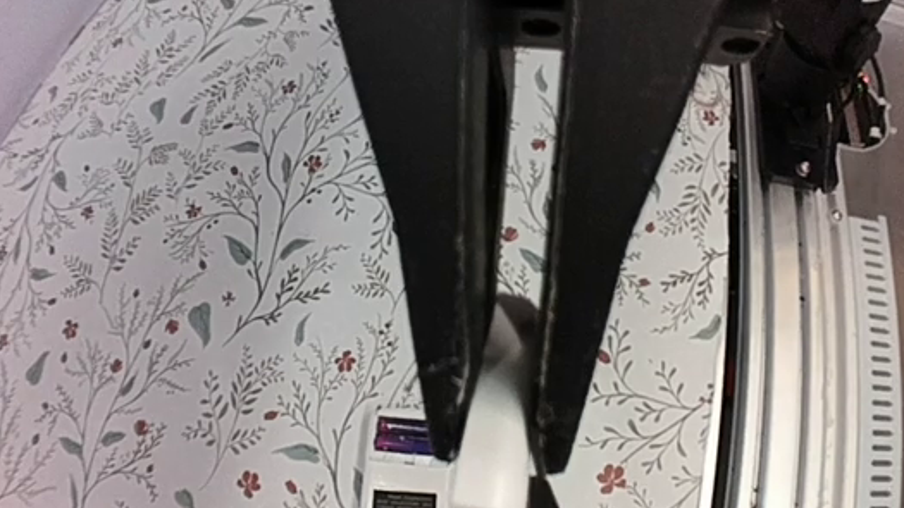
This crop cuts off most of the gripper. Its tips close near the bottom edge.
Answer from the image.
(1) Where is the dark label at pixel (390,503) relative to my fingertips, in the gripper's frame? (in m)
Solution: left by 0.067m; down by 0.200m; forward by 0.138m
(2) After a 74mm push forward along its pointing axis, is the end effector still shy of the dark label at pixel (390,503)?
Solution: yes
